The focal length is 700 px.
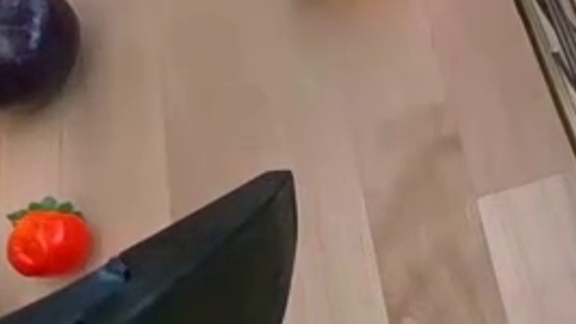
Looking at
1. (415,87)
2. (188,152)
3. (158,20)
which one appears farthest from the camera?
(158,20)

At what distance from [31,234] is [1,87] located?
3.03 inches

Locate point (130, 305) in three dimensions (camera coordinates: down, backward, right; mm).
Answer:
(13, -71, -14)

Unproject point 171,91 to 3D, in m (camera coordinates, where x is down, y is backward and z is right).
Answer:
(-0.037, -0.374, -0.057)

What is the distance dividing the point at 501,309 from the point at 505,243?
27mm

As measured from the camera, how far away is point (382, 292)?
30.1cm

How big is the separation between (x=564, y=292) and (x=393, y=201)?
0.082 m

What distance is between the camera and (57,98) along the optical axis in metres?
0.403

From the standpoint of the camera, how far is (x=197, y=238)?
0.281ft

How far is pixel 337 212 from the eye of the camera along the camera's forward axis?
319mm

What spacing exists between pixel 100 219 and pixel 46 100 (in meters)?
0.081

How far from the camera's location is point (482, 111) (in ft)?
1.001

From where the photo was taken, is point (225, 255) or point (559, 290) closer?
point (225, 255)

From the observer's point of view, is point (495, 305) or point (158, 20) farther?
point (158, 20)

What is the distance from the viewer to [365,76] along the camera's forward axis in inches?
13.13

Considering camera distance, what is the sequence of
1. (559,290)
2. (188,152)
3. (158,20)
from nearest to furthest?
(559,290), (188,152), (158,20)

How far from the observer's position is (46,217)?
0.347 m

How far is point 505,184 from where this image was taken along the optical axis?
0.292m

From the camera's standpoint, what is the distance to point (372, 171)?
31.8 centimetres

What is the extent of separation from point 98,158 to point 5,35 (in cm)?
7.3

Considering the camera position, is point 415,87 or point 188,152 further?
point 188,152

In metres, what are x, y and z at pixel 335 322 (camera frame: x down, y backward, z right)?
(0.067, -0.305, 0.021)

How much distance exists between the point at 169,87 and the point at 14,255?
10.4cm
